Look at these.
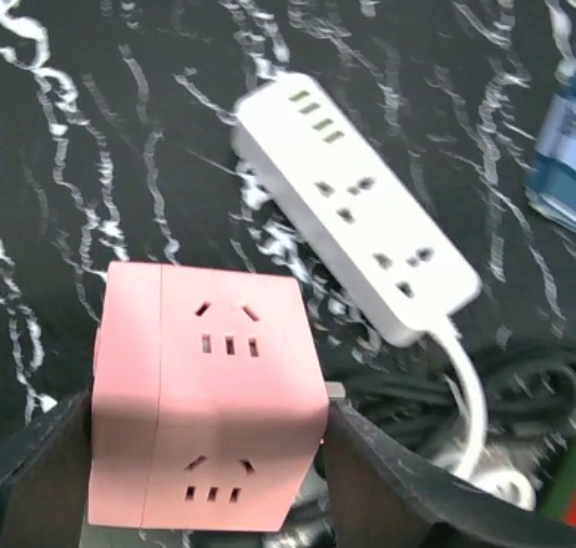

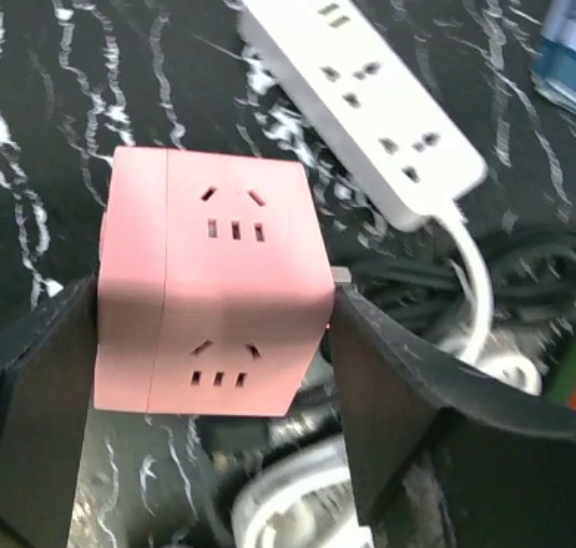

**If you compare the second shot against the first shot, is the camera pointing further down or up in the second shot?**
down

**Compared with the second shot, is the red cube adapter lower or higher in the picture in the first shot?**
lower

